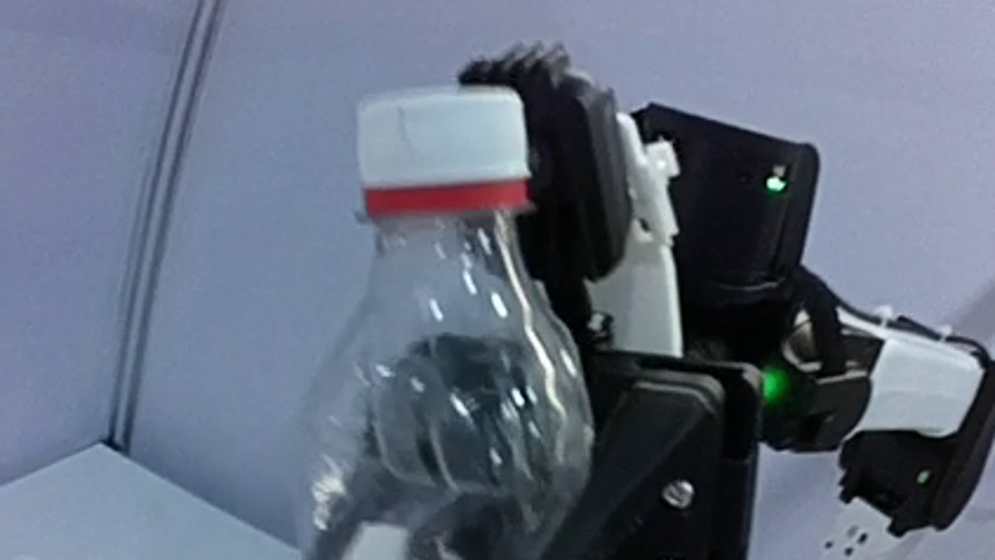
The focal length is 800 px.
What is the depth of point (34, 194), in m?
0.687
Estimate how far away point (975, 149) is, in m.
0.653
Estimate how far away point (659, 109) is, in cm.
25.3
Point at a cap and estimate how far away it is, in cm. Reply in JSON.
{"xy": [443, 147], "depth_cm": 12.7}
